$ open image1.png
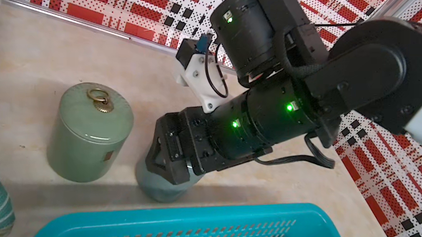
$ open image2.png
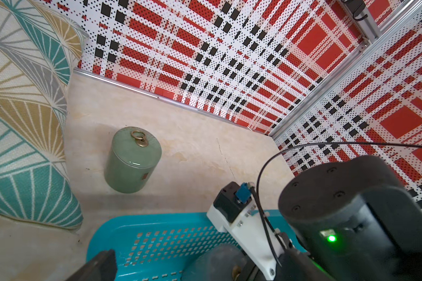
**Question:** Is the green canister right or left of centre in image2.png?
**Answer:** Left.

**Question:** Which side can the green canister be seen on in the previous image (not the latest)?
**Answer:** Left.

